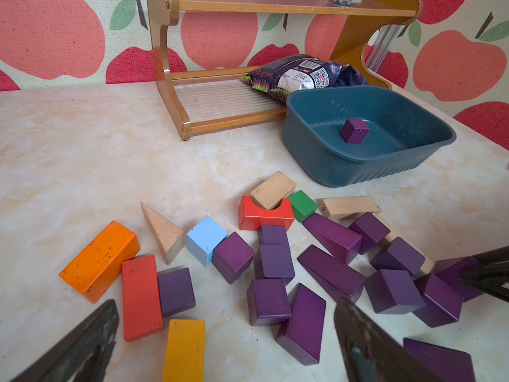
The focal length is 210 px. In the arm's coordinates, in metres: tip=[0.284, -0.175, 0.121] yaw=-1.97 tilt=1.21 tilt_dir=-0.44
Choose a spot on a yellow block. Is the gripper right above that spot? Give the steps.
Yellow block: at (184, 361)
Where the gripper would land: (208, 348)
Gap right in the image ≈ -0.019 m
Gap up in the image ≈ -0.009 m
Image right, in the arm's axes = (cos(yaw), sin(yaw)) = (cos(-1.97), sin(-1.97)) = (-0.389, -0.921)
Image up, in the arm's axes = (-sin(yaw), cos(yaw)) = (0.921, -0.389)
Move = gap right · image right + gap up · image up = -0.019 · (-0.389, -0.921) + (-0.009) · (0.921, -0.389) = (-0.001, 0.021) m
Target = tip + move = (0.284, -0.175) + (-0.001, 0.021) = (0.283, -0.154) m
Distance to move = √((-0.001)² + 0.021²) = 0.021 m
Lined up (within 0.02 m)? 0.021 ≥ 0.02, so no
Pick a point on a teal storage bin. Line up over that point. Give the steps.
Teal storage bin: at (406, 134)
Where the gripper would land: (208, 348)
Gap right in the image ≈ 0.324 m
Gap up in the image ≈ 0.280 m
Image right, in the arm's axes = (cos(yaw), sin(yaw)) = (cos(-1.97), sin(-1.97)) = (-0.389, -0.921)
Image up, in the arm's axes = (-sin(yaw), cos(yaw)) = (0.921, -0.389)
Move = gap right · image right + gap up · image up = 0.324 · (-0.389, -0.921) + 0.280 · (0.921, -0.389) = (0.132, -0.407) m
Target = tip + move = (0.284, -0.175) + (0.132, -0.407) = (0.416, -0.582) m
Distance to move = √(0.132² + (-0.407)²) = 0.428 m
Already lined up (within 0.02 m)? 0.428 ≥ 0.02, so no
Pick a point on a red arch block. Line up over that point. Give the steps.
Red arch block: at (254, 216)
Where the gripper would land: (208, 348)
Gap right in the image ≈ 0.042 m
Gap up in the image ≈ 0.108 m
Image right, in the arm's axes = (cos(yaw), sin(yaw)) = (cos(-1.97), sin(-1.97)) = (-0.389, -0.921)
Image up, in the arm's axes = (-sin(yaw), cos(yaw)) = (0.921, -0.389)
Move = gap right · image right + gap up · image up = 0.042 · (-0.389, -0.921) + 0.108 · (0.921, -0.389) = (0.083, -0.081) m
Target = tip + move = (0.284, -0.175) + (0.083, -0.081) = (0.367, -0.256) m
Distance to move = √(0.083² + (-0.081)²) = 0.116 m
Already lined up (within 0.02 m)? 0.116 ≥ 0.02, so no
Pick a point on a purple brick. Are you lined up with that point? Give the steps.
Purple brick: at (340, 240)
Where the gripper would land: (208, 348)
Gap right in the image ≈ 0.139 m
Gap up in the image ≈ 0.090 m
Image right, in the arm's axes = (cos(yaw), sin(yaw)) = (cos(-1.97), sin(-1.97)) = (-0.389, -0.921)
Image up, in the arm's axes = (-sin(yaw), cos(yaw)) = (0.921, -0.389)
Move = gap right · image right + gap up · image up = 0.139 · (-0.389, -0.921) + 0.090 · (0.921, -0.389) = (0.029, -0.163) m
Target = tip + move = (0.284, -0.175) + (0.029, -0.163) = (0.313, -0.338) m
Distance to move = √(0.029² + (-0.163)²) = 0.166 m
Lined up (within 0.02 m)? 0.166 ≥ 0.02, so no
